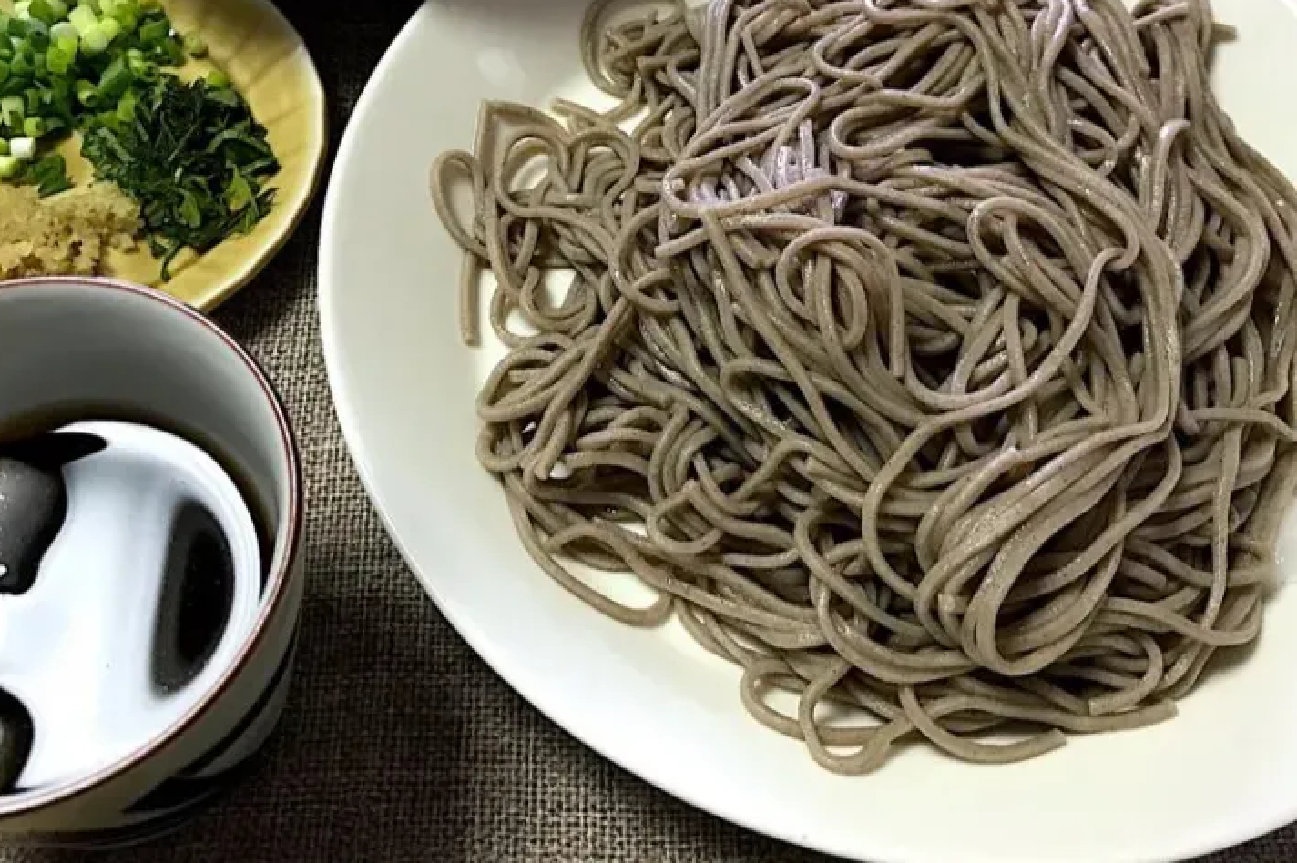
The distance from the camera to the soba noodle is 28.1 centimeters.
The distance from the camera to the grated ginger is 30.2 centimeters.
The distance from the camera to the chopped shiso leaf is 30.8 centimeters.
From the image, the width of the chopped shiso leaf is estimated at 3.2 centimeters.
